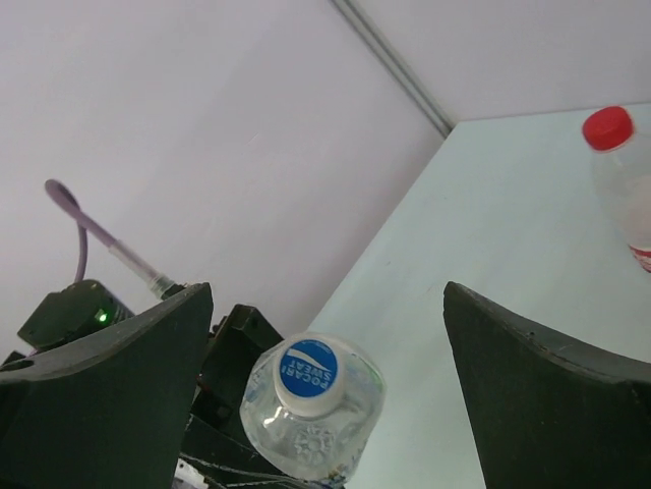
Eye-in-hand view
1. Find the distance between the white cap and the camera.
17.7 centimeters
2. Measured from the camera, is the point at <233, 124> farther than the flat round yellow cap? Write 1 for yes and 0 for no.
not visible
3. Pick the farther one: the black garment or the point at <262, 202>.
black garment not visible
